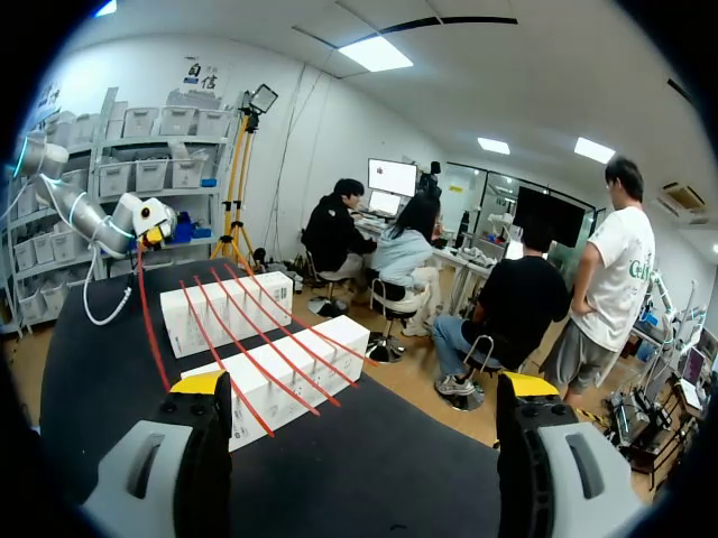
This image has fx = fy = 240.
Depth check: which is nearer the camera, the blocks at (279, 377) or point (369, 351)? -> It's the blocks at (279, 377).
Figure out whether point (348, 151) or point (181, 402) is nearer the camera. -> Point (181, 402) is the nearer one.
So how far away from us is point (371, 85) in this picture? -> The camera is 258 centimeters from point (371, 85).
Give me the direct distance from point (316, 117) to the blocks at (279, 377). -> About 314 centimeters, straight-line.
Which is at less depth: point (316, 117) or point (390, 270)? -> Point (390, 270) is the nearer one.
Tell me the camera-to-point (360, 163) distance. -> Looks like 337 centimeters.
